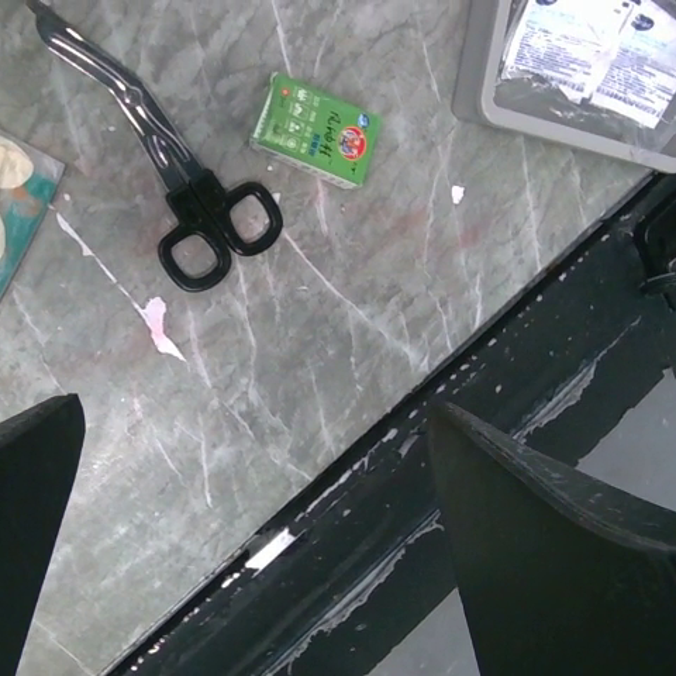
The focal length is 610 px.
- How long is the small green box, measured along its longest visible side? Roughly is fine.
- 57 millimeters
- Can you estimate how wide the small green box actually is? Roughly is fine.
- 36 millimeters
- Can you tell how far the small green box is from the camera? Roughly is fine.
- 280 millimeters
